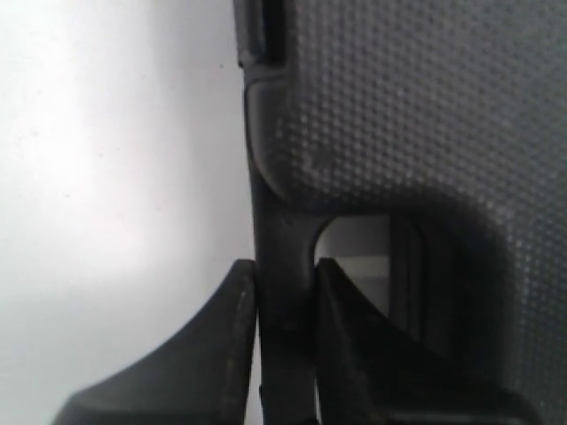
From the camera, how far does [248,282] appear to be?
0.334ft

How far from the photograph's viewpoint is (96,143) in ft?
0.39

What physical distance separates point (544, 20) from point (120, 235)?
0.11m

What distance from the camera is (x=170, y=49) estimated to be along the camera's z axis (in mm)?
113

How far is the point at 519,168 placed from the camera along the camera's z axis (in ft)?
0.25

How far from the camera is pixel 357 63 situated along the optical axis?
69 mm

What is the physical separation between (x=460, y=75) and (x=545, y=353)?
5.8 centimetres

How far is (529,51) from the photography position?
71 millimetres

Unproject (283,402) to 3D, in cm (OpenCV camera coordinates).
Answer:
(0.0, 4.8, 11.4)

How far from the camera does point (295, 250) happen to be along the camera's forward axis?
99 millimetres

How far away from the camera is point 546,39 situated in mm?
70

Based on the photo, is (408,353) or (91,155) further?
(91,155)

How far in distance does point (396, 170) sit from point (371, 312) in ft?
0.10

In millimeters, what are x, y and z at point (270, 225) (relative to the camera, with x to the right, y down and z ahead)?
(-3, 3, 96)

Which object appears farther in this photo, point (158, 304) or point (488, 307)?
point (158, 304)

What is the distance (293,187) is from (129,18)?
0.07m

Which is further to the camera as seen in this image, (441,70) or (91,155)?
(91,155)

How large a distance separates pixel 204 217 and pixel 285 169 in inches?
2.23

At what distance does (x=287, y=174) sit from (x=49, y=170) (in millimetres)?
79

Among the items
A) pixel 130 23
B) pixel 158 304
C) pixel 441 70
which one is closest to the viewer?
pixel 441 70

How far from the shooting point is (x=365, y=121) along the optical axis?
72 millimetres

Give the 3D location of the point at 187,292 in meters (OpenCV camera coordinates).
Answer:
(-0.029, 0.024, 0.132)

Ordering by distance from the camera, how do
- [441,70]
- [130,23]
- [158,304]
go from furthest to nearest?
[158,304]
[130,23]
[441,70]
